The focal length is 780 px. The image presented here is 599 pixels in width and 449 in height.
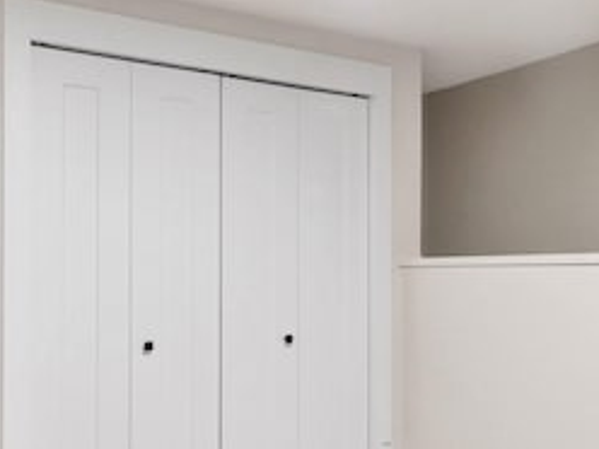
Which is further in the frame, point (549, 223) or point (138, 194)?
point (549, 223)

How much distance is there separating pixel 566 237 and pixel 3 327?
2560mm

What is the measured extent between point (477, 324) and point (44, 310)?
174 cm

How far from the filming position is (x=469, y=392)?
10.8ft

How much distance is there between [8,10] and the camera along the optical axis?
2.79m

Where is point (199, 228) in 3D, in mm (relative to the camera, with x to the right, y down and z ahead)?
(-402, 23, 3164)

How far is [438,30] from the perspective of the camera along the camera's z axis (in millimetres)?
3524

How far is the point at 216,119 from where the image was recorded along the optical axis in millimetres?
3239

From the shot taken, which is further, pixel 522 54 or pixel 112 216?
pixel 522 54

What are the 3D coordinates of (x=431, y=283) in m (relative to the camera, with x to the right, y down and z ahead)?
(0.59, 0.27, 3.54)

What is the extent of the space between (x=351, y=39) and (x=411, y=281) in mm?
1106

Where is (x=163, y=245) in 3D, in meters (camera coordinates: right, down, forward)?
(-0.53, 0.09, 3.07)

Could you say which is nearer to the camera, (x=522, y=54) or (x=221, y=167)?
(x=221, y=167)

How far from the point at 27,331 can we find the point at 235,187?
1.03 metres

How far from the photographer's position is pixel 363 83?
3586 mm

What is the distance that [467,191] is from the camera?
14.3ft

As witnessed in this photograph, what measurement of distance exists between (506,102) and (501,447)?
185 centimetres

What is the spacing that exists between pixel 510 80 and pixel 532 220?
0.73 m

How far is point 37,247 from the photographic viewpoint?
9.17ft

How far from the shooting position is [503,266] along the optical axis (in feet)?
10.5

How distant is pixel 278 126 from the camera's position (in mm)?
3399
